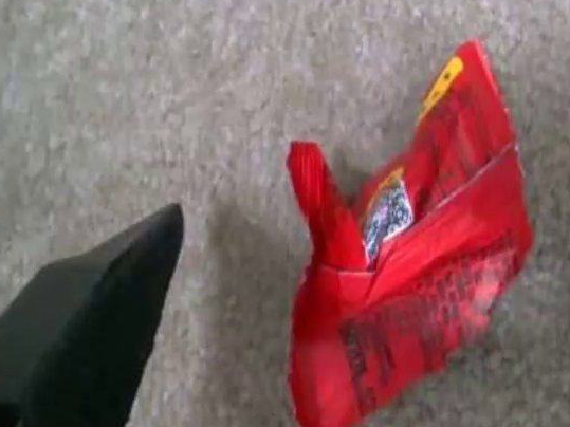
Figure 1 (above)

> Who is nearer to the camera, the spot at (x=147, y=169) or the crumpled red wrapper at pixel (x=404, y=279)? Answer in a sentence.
For the spot at (x=147, y=169) versus the crumpled red wrapper at pixel (x=404, y=279), closer to the camera is the crumpled red wrapper at pixel (x=404, y=279).
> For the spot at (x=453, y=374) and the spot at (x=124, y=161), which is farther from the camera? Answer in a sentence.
Looking at the spot at (x=453, y=374) and the spot at (x=124, y=161), the one further back is the spot at (x=124, y=161).
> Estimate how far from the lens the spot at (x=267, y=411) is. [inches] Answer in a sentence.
The z-distance from the camera to the spot at (x=267, y=411) is 5.0 inches.
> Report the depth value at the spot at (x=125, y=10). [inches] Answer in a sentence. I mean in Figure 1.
The photo places the spot at (x=125, y=10) at a depth of 5.9 inches.
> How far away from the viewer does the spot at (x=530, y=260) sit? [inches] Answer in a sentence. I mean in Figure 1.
The z-distance from the camera to the spot at (x=530, y=260) is 4.6 inches.
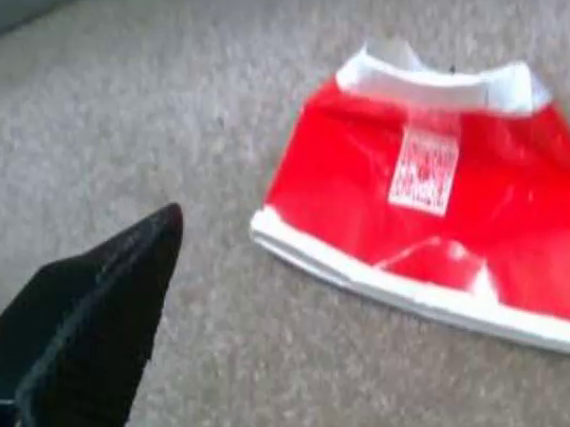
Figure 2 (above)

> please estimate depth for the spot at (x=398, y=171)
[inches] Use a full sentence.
The camera's distance to the spot at (x=398, y=171) comes out to 9.2 inches.
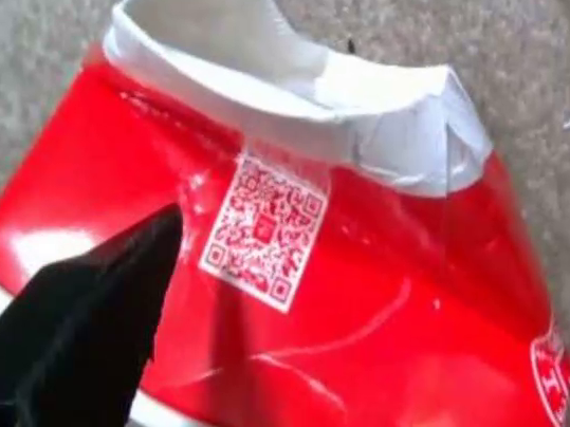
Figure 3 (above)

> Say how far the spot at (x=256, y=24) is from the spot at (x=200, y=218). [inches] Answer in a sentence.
distance from the spot at (x=256, y=24) to the spot at (x=200, y=218) is roughly 1.7 inches
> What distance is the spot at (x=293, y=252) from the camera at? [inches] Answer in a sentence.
The estimated depth of the spot at (x=293, y=252) from the camera is 5.3 inches.
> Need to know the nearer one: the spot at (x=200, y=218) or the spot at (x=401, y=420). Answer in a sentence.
Of the spot at (x=200, y=218) and the spot at (x=401, y=420), nearest the camera position is the spot at (x=401, y=420).
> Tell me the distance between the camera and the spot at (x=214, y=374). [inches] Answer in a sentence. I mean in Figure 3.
The distance between the lens and the spot at (x=214, y=374) is 5.1 inches.
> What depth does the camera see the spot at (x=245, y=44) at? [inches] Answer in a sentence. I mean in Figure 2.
Looking through the camera, the spot at (x=245, y=44) is about 12.9 inches away.
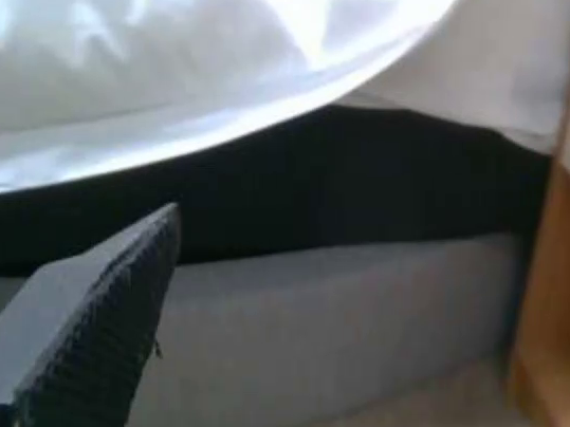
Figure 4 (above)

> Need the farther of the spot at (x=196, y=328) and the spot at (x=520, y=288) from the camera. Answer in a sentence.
Checking the spot at (x=196, y=328) against the spot at (x=520, y=288), the farther from the camera turns out to be the spot at (x=520, y=288).
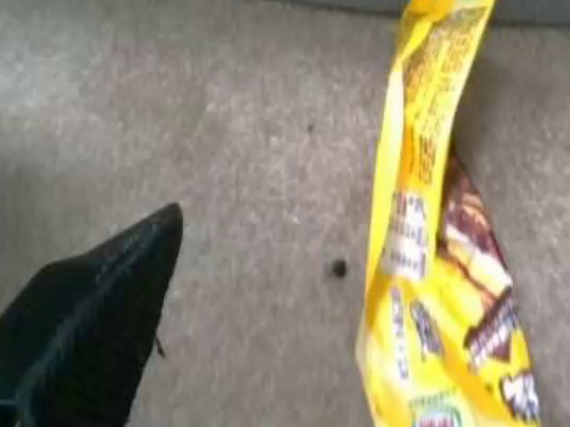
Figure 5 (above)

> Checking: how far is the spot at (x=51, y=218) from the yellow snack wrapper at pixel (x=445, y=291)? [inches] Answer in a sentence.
The straight-line distance between the spot at (x=51, y=218) and the yellow snack wrapper at pixel (x=445, y=291) is 8.9 inches.
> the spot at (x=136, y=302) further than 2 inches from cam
Yes
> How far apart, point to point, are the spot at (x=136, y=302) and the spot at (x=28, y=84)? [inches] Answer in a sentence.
The distance of the spot at (x=136, y=302) from the spot at (x=28, y=84) is about 11.9 inches.
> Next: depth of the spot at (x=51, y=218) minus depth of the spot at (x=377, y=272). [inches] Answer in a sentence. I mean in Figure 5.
The spot at (x=51, y=218) is farther from the camera than the spot at (x=377, y=272) by 2.7 inches.
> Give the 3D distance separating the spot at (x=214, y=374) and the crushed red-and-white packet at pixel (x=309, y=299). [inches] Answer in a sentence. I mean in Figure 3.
A string stretched from the spot at (x=214, y=374) to the crushed red-and-white packet at pixel (x=309, y=299) would measure 1.1 inches.
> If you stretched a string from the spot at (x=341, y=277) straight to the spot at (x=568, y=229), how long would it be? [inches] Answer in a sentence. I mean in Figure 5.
The distance from the spot at (x=341, y=277) to the spot at (x=568, y=229) is 4.6 inches.
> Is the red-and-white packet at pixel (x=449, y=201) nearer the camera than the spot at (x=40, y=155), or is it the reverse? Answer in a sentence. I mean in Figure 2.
Depth-wise, of the red-and-white packet at pixel (x=449, y=201) and the spot at (x=40, y=155), the nearer is the red-and-white packet at pixel (x=449, y=201).
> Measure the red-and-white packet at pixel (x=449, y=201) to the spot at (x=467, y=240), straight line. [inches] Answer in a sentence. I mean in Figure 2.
The red-and-white packet at pixel (x=449, y=201) and the spot at (x=467, y=240) are 0.6 inches apart.
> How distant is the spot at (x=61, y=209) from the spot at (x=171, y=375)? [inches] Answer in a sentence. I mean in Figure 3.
In the real scene, the spot at (x=171, y=375) and the spot at (x=61, y=209) are separated by 1.8 inches, point to point.
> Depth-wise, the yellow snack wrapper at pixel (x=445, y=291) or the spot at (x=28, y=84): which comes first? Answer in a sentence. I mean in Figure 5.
Between the yellow snack wrapper at pixel (x=445, y=291) and the spot at (x=28, y=84), the lens is nearest to the yellow snack wrapper at pixel (x=445, y=291).
